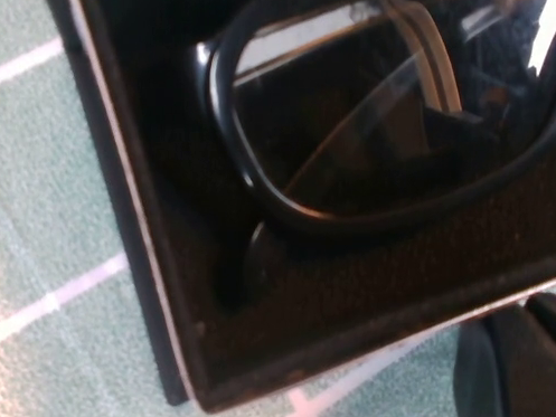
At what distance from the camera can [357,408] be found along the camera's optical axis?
0.117 metres

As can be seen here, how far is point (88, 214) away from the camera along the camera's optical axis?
11.6cm

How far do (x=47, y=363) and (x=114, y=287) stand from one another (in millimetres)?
16

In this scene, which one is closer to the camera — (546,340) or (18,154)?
(546,340)

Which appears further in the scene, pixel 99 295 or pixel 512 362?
pixel 99 295

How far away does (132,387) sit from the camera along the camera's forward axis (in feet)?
0.370

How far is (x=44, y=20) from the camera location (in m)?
0.121

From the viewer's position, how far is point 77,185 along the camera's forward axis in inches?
4.61

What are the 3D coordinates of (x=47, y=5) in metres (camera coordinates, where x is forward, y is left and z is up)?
(0.121, 0.042, 0.037)

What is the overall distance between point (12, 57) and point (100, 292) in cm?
4.5

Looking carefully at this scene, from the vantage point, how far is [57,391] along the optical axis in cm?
11.1

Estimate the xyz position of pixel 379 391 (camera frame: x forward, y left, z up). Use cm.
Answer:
(11.8, -1.8, -3.2)

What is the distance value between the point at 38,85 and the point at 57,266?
3.2 cm

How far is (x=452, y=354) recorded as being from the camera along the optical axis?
0.121 meters

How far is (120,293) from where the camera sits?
0.115 meters

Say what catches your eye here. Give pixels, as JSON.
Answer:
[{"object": "black glasses", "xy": [375, 225]}]

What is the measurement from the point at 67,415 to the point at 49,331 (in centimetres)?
1.4
